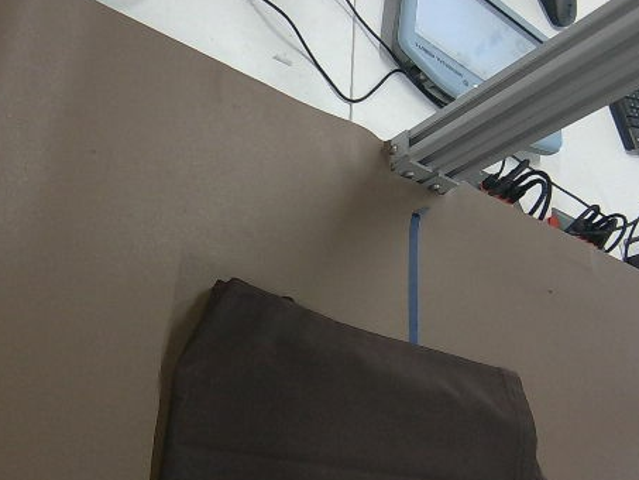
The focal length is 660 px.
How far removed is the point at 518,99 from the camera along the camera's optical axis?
482 mm

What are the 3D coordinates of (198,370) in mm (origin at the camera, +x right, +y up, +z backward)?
(-75, -81, -404)

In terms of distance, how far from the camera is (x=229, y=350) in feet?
1.38

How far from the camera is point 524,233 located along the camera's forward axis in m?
0.68

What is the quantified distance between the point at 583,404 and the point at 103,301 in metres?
0.47

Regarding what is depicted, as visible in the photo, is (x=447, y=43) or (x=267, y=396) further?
(x=447, y=43)

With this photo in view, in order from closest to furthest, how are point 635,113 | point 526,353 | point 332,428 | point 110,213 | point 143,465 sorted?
1. point 143,465
2. point 110,213
3. point 332,428
4. point 526,353
5. point 635,113

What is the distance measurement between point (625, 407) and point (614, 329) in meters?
0.08

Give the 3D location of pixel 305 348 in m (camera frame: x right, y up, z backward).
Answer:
(-0.010, -0.076, -0.460)

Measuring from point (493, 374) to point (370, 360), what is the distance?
139 mm

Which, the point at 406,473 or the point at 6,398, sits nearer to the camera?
the point at 6,398

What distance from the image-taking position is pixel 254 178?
1.594ft

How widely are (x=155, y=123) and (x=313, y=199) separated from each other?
0.14 metres

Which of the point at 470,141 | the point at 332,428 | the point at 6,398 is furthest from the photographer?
the point at 470,141

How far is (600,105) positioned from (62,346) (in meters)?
0.40

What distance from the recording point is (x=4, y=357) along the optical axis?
0.34m

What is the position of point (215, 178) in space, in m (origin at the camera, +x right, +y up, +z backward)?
(-0.074, 0.044, -0.464)

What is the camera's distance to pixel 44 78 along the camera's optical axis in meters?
0.41

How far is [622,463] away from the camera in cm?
64.4

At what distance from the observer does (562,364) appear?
2.096ft

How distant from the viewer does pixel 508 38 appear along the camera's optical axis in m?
0.96

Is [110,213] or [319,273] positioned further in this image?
[319,273]

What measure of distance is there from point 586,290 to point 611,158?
0.45 meters
